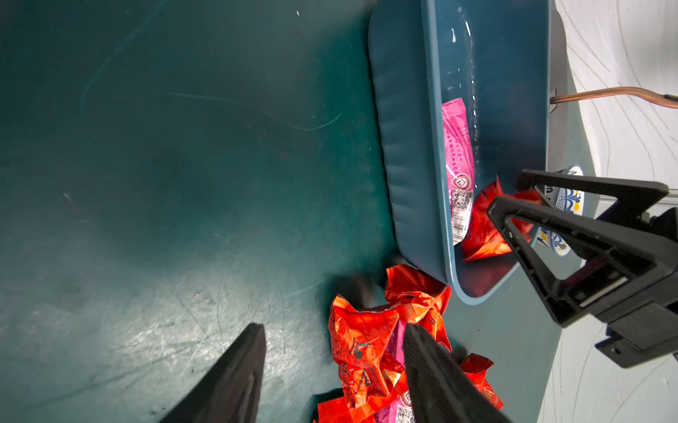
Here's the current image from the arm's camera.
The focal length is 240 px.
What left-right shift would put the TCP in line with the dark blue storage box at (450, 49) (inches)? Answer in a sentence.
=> It comes to 4.3 in to the right.
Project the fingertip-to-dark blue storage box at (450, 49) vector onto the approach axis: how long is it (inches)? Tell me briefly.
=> Estimated 8.0 in.
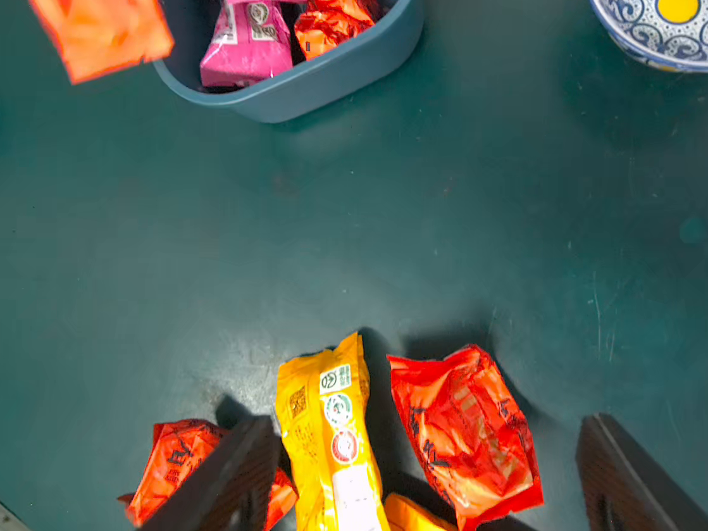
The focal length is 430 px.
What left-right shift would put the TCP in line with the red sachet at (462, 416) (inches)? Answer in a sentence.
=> It comes to 1.0 in to the right.
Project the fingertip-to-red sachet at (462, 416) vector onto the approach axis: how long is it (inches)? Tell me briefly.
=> Estimated 3.7 in.
